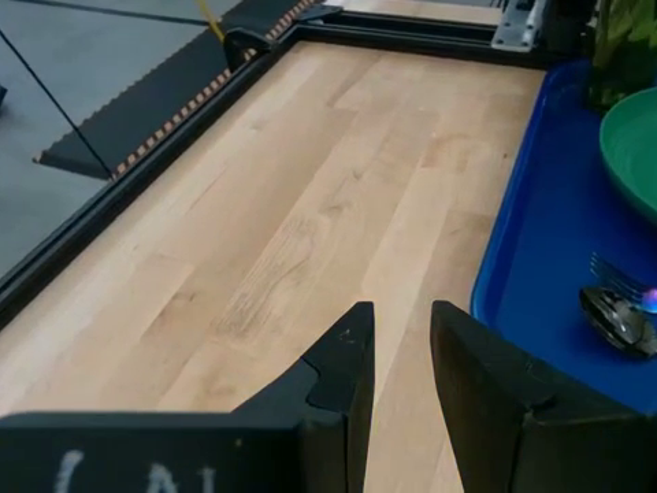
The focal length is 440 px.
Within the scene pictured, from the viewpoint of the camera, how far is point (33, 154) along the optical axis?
2.142 m

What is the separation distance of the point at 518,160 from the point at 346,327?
0.375m

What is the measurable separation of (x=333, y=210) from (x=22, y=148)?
7.609ft

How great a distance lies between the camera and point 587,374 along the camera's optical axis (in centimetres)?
28.0

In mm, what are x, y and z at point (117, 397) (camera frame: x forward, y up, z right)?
(317, -105, -146)

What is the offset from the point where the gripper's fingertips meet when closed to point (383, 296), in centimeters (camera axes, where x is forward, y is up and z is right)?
(23.8, -1.9, 2.5)

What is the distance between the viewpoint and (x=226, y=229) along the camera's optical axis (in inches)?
16.42

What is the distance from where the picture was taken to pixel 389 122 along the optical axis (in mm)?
503

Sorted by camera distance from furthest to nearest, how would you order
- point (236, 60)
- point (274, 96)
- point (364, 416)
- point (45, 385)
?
point (236, 60), point (274, 96), point (45, 385), point (364, 416)

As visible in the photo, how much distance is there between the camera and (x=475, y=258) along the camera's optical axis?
36.0cm

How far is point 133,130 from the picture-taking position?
2.178 meters

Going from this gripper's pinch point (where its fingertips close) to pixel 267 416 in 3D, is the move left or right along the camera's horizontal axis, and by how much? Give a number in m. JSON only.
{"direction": "left", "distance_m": 0.026}

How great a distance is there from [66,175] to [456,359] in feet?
7.423

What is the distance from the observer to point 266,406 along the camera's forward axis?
61mm

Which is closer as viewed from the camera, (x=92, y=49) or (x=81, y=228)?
(x=81, y=228)

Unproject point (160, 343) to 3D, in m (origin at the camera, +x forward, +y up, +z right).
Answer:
(0.342, -0.073, -0.125)

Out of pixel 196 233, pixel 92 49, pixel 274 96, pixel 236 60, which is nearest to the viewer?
pixel 196 233

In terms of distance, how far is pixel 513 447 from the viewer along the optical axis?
59 millimetres

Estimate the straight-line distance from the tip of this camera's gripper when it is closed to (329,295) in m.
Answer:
0.247

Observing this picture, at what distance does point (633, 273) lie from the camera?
32.7 cm

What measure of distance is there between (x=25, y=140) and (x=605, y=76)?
2517 mm

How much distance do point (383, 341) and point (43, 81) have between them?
300.5 centimetres

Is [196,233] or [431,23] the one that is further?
[431,23]

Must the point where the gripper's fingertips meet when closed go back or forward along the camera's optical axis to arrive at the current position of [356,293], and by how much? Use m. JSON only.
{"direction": "forward", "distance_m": 0.243}

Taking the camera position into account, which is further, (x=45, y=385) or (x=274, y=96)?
(x=274, y=96)

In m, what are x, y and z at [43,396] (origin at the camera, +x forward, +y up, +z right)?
(0.325, -0.106, -0.201)

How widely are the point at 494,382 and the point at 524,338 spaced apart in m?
0.270
